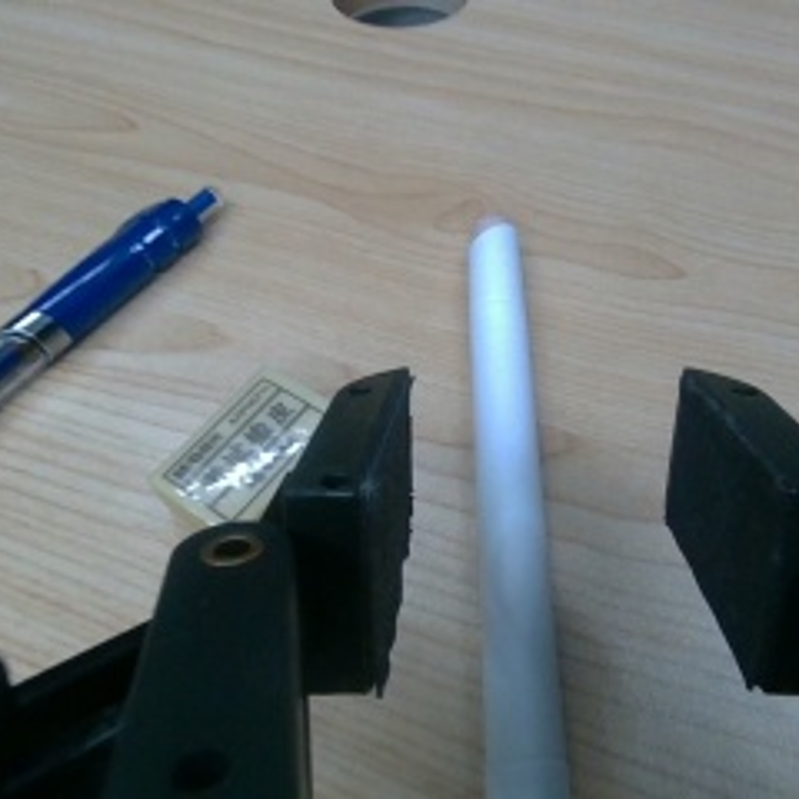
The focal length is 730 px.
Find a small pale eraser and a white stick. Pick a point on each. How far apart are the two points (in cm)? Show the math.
Small pale eraser: at (214, 481), depth ≈ 13.1 cm
White stick: at (524, 740), depth ≈ 10.9 cm
Offset across the image ≈ 6.6 cm
Depth offset = 13.1 - 10.9 = 2.2 cm
Distance = sqrt(offset across the image^2 + depth offset^2) = sqrt(6.6^2 + 2.2^2) = 7.0 cm
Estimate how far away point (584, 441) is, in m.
0.152
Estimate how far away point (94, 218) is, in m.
0.190
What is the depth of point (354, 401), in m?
0.093
